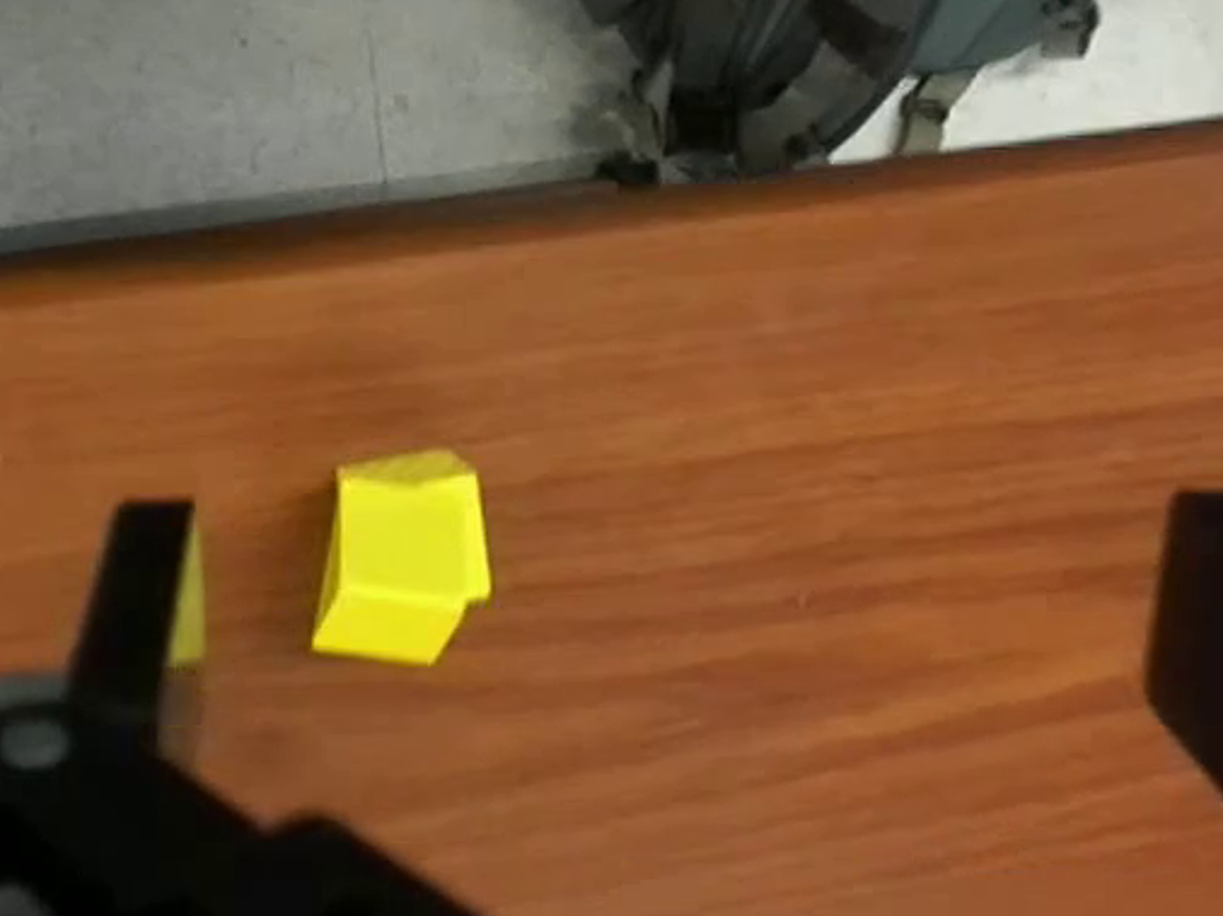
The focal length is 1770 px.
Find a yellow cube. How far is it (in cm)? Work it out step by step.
Location: (404, 578)
Edges: (394, 661), (424, 453)
Size in the image = √((424 - 394)² + (661 - 453)²) = 210 px
True size ≈ 5.0 cm
Distance = focal length × true size / size in the image = 1770 × 5.0 / 210 = 42.1 cm
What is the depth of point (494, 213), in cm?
45.3
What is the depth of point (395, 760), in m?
0.452
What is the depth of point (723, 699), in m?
0.465
